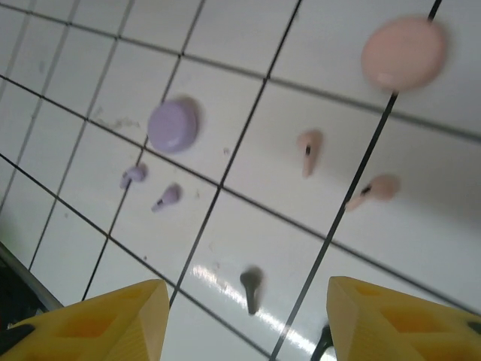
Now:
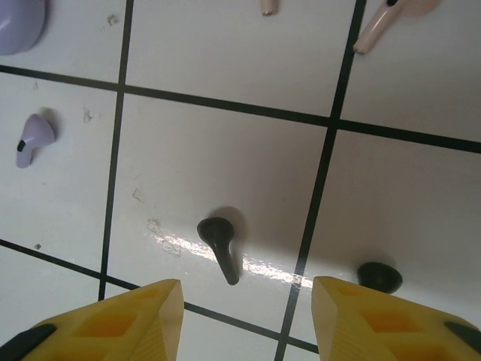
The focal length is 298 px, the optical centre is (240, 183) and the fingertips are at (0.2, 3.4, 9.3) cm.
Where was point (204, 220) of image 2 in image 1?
[244, 273]
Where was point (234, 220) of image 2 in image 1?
[261, 278]
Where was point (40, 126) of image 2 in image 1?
[170, 193]
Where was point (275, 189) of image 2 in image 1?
[288, 267]
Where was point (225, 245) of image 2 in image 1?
[253, 290]
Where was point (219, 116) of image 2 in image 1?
[267, 218]
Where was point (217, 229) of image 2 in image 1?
[250, 280]
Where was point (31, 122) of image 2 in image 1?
[167, 190]
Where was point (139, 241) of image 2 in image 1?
[204, 273]
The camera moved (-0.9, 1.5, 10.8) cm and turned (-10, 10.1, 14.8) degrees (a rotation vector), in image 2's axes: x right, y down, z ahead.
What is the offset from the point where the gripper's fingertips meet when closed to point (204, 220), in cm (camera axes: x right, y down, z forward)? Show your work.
Same point in image 1: (244, 273)
Lens distortion: small
Without the rotation = (244, 273) rotated by (10, -10.1, -14.8) degrees = (208, 222)
Disparity in x = 208 - 204 = 4 px, too small to triangulate
Depth by eye ~ 13.6 cm
Right of the camera = (x - centre x) * depth / focal length = (204 - 240) * 13.6 / 298 = -1.6 cm
Down from the camera = (y - centre y) * depth / focal length = (220 - 183) * 13.6 / 298 = 1.7 cm
From the fingertips = (right, down, depth) - fingertips = (-1.6, 1.7, 13.6) - (0.2, 3.4, 9.3) = (-1.8, -1.7, 4.3) cm
If I closed now, would that point be between the fingertips? no
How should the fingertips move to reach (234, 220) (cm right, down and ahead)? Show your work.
Same point in image 1: (261, 278)
Lens distortion: small
Without the rotation = (261, 278) rotated by (10, -10.1, -14.8) degrees = (225, 222)
Disparity in x = 225 - 234 = -9 px, too small to triangulate
Depth by eye ~ 13.7 cm
Right of the camera = (x - centre x) * depth / focal length = (234 - 240) * 13.7 / 298 = -0.3 cm
Down from the camera = (y - centre y) * depth / focal length = (220 - 183) * 13.7 / 298 = 1.7 cm
From the fingertips = (right, down, depth) - fingertips = (-0.3, 1.7, 13.7) - (0.2, 3.4, 9.3) = (-0.5, -1.7, 4.4) cm
If I closed now, would that point be between the fingertips? no
